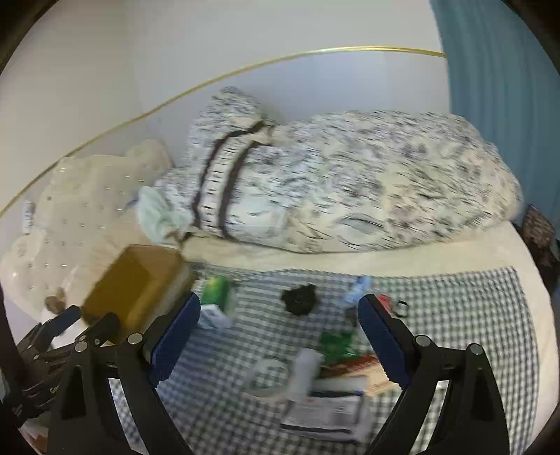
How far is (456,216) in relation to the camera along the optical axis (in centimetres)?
41.2

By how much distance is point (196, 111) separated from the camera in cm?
120.8

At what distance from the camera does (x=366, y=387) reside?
25.4 centimetres

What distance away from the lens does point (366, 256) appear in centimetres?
51.2

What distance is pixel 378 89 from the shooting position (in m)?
0.82

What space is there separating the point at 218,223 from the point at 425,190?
0.56 metres

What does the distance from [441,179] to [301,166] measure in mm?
393

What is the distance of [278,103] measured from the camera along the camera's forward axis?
1.04m

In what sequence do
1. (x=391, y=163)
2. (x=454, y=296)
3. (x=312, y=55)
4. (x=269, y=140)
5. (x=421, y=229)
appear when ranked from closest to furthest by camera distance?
(x=454, y=296) < (x=421, y=229) < (x=391, y=163) < (x=269, y=140) < (x=312, y=55)

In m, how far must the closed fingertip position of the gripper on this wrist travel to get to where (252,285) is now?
0.41

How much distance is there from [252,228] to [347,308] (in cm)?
30.0

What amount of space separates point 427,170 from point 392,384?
1.747 ft

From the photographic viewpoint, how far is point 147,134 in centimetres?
136.9

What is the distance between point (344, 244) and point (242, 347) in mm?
330

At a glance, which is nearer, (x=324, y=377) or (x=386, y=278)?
(x=324, y=377)

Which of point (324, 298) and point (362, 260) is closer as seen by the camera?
point (324, 298)

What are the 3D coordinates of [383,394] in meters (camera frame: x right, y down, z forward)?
(0.170, 0.262, 0.252)

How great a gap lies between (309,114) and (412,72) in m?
0.63

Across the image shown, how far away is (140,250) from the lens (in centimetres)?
51.1

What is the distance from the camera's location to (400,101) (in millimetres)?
812

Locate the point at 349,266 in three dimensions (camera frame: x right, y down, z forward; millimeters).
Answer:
(167, 76, 503)

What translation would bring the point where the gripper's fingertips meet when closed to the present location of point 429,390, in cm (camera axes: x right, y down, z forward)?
(4.7, 1.3, -8.6)

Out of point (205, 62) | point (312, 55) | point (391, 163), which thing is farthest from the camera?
point (205, 62)

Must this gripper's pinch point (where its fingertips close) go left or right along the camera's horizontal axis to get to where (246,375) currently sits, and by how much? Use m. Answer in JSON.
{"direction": "left", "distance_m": 0.063}

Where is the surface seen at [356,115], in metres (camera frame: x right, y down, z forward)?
(0.259, -0.409, 0.625)

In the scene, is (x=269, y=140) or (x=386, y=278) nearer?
(x=386, y=278)

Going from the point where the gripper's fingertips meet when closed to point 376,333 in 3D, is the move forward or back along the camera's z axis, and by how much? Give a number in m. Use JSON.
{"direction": "back", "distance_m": 0.044}
